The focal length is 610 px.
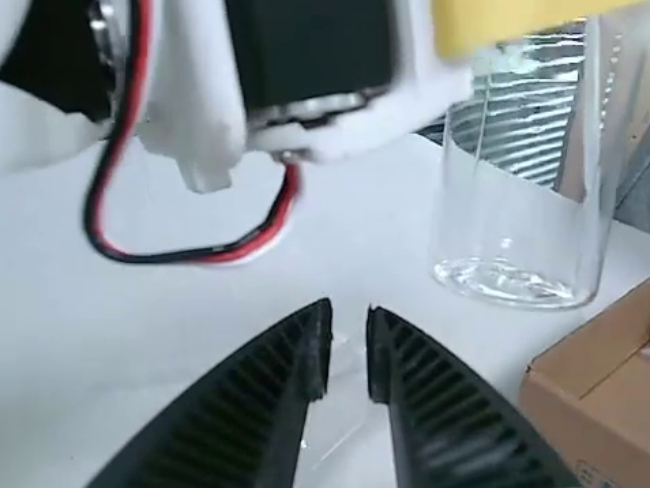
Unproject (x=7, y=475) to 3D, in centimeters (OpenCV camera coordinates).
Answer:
(-14.1, 10.3, 28.5)

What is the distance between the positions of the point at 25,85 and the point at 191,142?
0.080 ft

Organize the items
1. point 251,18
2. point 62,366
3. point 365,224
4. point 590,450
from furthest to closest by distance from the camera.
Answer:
1. point 365,224
2. point 62,366
3. point 590,450
4. point 251,18

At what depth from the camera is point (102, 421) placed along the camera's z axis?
1.045 feet

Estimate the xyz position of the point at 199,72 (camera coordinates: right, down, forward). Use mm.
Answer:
(-18, -25, 93)

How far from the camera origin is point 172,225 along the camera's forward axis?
532 millimetres

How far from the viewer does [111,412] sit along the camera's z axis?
0.324m

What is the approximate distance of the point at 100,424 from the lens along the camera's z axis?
316 millimetres

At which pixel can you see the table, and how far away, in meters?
[93,334], 0.387 meters

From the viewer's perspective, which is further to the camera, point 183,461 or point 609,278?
point 609,278

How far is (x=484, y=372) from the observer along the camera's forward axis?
354 mm

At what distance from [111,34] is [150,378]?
283 millimetres

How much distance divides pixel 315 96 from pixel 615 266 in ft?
1.430

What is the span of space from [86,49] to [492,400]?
8.6 cm

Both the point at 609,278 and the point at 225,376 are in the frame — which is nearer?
the point at 225,376

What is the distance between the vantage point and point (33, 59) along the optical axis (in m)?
0.094

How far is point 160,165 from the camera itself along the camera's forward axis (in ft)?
2.188

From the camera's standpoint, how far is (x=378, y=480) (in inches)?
11.12
